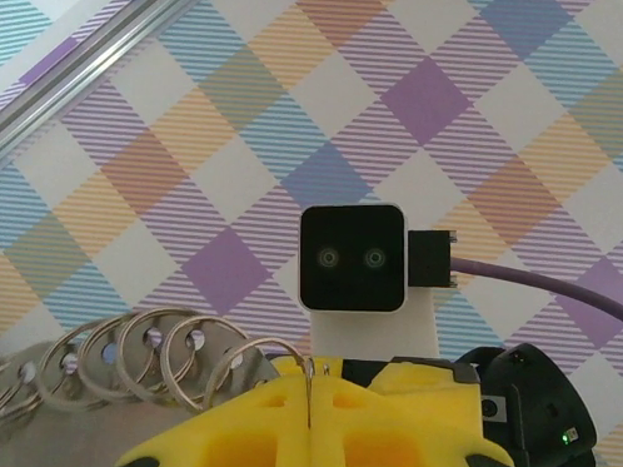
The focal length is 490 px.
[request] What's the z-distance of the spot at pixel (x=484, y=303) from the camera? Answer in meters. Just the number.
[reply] 0.649
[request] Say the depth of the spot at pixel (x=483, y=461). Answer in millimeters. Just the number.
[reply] 63
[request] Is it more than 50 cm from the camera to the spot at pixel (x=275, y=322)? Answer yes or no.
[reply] yes
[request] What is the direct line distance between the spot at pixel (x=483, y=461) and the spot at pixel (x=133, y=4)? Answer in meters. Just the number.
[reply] 0.707
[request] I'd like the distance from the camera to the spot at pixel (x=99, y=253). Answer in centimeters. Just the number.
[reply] 66.3
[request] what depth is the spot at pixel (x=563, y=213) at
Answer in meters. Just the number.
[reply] 0.646
